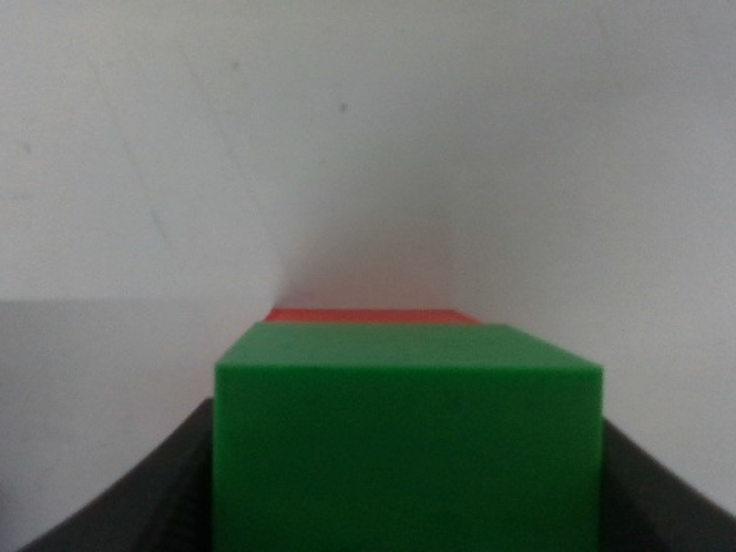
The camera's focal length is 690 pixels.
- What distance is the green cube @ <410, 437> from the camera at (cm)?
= 9.4
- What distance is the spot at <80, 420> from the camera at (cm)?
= 18.0
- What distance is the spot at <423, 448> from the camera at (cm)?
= 9.4
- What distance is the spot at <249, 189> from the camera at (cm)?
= 17.8
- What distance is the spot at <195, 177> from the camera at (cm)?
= 17.7
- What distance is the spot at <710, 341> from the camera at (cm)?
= 19.0
